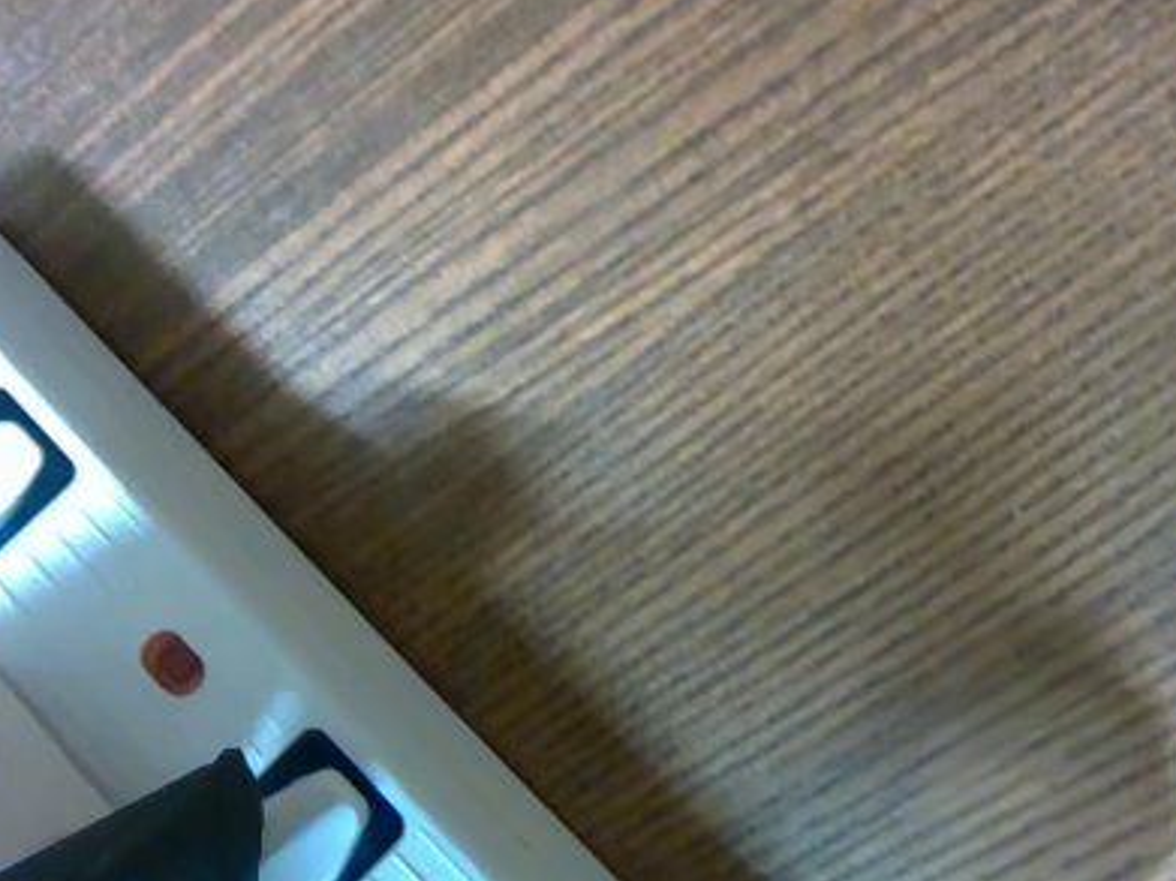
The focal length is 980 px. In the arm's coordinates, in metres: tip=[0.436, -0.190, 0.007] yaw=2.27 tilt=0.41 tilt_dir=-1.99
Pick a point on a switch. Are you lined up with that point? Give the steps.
Switch: at (317, 822)
Spot straight below the gripper: (760, 751)
Offset right in the picture ≈ -0.044 m
Offset up in the picture ≈ -0.005 m
Picture right, in the arm's axes = (cos(yaw), sin(yaw)) = (cos(2.27), sin(2.27)) = (-0.644, 0.765)
Picture up, in the arm's axes = (-sin(yaw), cos(yaw)) = (-0.765, -0.644)
Move = offset right · picture right + offset up · picture up = -0.044 · (-0.644, 0.765) + (-0.005) · (-0.765, -0.644) = (0.032, -0.030) m
New position = tip + move = (0.436, -0.190) + (0.032, -0.030) = (0.468, -0.220) m
Distance to move = √(0.032² + (-0.030)²) = 0.044 m
Lined up (within 0.02 m)? 0.044 ≥ 0.02, so no
